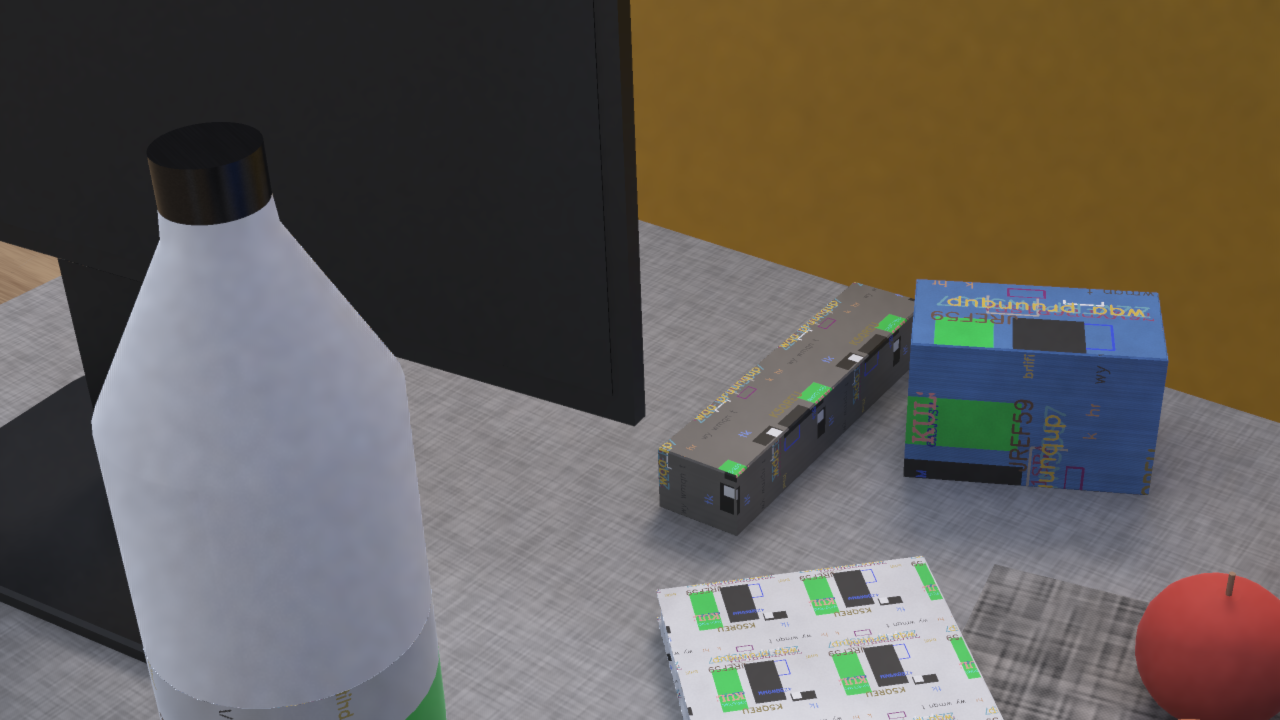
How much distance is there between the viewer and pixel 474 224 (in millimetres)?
634

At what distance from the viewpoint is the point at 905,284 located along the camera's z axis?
131.6cm

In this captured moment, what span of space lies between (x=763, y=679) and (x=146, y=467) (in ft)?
1.047

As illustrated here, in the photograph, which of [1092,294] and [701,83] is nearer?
[1092,294]

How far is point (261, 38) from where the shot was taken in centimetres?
64.5

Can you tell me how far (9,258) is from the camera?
238.5 centimetres

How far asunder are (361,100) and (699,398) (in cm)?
33.0

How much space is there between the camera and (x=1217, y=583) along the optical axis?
678 millimetres

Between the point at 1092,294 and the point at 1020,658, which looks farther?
the point at 1092,294

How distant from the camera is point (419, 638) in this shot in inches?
20.46

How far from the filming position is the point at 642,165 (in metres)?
1.431

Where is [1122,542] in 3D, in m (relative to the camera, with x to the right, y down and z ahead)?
(0.223, 0.084, 0.796)

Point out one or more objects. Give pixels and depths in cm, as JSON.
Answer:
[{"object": "bottle", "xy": [262, 466], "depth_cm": 45.5}]

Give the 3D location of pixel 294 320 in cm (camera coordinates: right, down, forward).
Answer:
(-9.2, -1.1, 45.9)

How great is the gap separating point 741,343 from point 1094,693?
317mm

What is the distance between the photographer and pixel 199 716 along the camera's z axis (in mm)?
502

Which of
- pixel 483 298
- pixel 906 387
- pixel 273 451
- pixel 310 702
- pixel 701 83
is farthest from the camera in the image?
pixel 701 83

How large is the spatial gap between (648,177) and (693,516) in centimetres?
65.4
